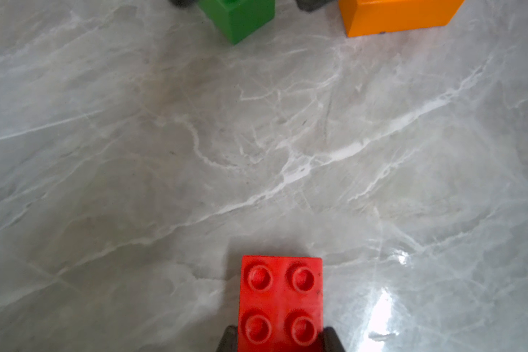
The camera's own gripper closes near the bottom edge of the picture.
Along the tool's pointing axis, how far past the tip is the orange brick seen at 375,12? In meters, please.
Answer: 0.102 m
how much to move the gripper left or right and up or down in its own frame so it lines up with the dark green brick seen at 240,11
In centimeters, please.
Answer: 2.0 cm left / 11.5 cm up
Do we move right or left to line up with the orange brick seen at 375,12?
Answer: right
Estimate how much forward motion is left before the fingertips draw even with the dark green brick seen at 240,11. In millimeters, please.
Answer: 96 mm
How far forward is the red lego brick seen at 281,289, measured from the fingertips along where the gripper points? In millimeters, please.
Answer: 5 mm
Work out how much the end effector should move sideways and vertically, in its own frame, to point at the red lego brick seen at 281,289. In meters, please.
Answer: 0.001 m right / 0.020 m up
